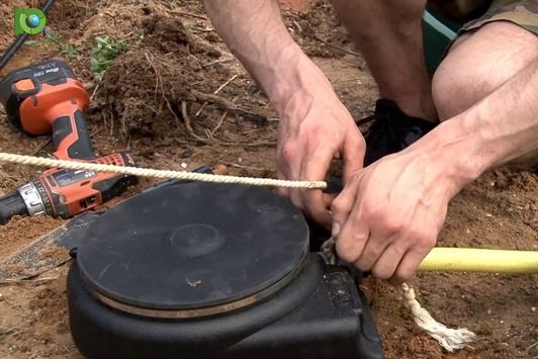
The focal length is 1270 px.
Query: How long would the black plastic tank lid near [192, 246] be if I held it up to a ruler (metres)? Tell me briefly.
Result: Approximately 0.22 meters.
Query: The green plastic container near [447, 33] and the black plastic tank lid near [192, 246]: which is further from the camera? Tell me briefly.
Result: The more distant is the green plastic container.
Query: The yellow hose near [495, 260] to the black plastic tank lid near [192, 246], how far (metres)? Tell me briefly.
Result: Roughly 0.32 meters in a straight line.
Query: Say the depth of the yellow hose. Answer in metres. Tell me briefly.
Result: The yellow hose sits about 1.31 meters away.
